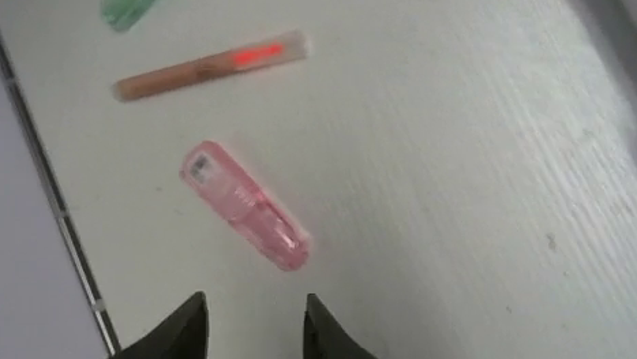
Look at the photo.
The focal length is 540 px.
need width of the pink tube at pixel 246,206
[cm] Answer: About 2.6 cm
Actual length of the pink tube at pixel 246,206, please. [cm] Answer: About 8.7 cm
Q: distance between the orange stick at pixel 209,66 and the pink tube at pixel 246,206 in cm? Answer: About 7.9 cm
